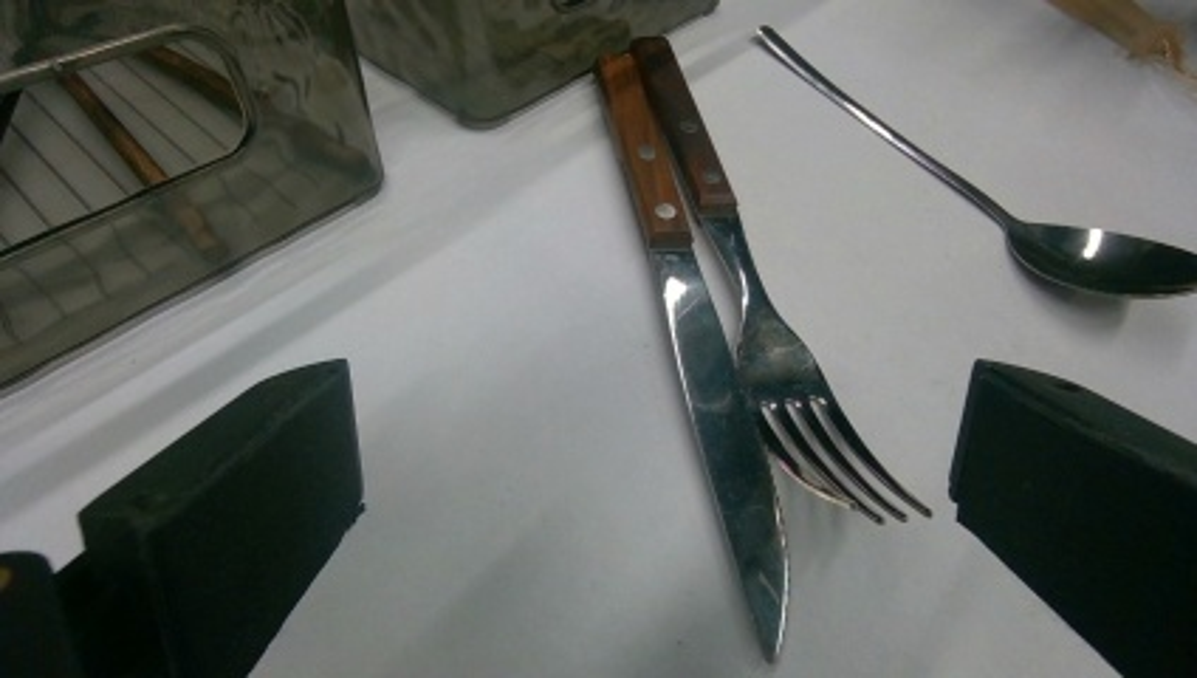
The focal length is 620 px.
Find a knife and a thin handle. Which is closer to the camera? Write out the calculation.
Knife: at (738, 473), depth ≈ 13.8 cm
Thin handle: at (642, 148), depth ≈ 19.8 cm
Compare the depths: 13.8 < 19.8
Closer: knife
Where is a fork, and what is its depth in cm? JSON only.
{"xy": [811, 439], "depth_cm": 14.5}
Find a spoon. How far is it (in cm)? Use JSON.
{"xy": [1102, 261], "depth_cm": 17.8}
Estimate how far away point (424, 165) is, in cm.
20.1
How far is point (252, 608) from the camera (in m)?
0.064
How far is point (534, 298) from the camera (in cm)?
17.1
